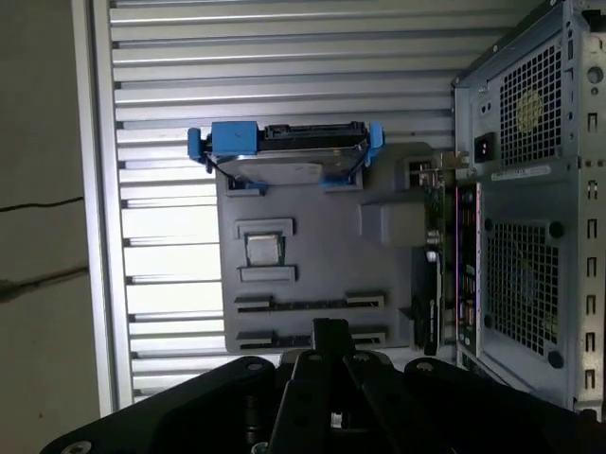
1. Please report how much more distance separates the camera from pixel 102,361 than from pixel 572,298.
16.6 cm.
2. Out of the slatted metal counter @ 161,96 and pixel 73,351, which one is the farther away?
Pixel 73,351.
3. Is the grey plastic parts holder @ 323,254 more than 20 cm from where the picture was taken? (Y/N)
Y.
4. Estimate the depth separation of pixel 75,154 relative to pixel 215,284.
79.9 cm.
